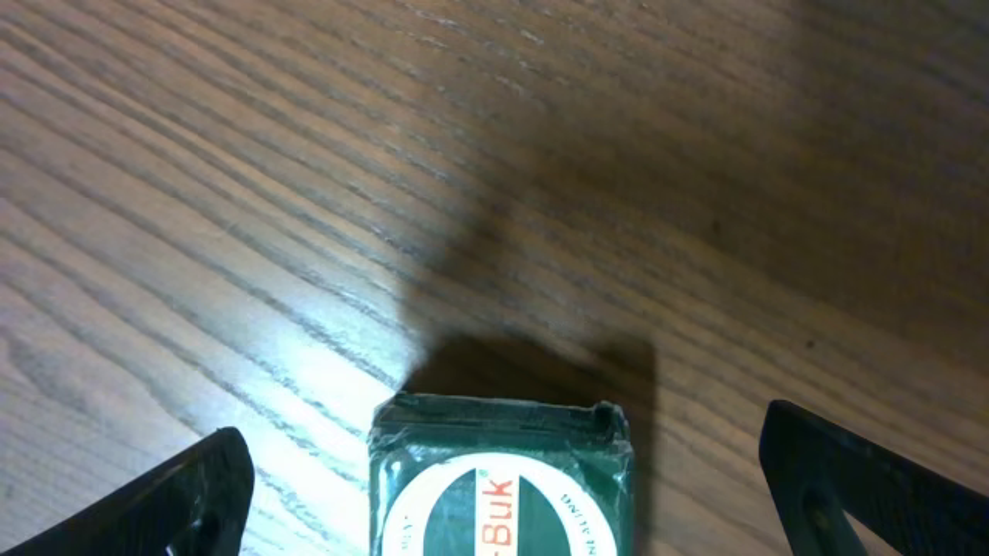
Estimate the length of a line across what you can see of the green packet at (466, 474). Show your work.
Real span ≈ 6.0 cm
Edges: (371, 474), (631, 474)
Span in the image = 631 - 371 = 260 px
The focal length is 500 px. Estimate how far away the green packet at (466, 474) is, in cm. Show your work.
Distance = focal length × real span / span in the image = 500 × 6.0 / 260 = 11.5 cm
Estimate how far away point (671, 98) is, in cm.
12.3
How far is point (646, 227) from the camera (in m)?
0.128
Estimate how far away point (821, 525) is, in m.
0.081
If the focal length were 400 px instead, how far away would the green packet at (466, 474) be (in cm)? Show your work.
Distance = focal length × real span / span in the image = 400 × 6.0 / 260 = 9.2 cm
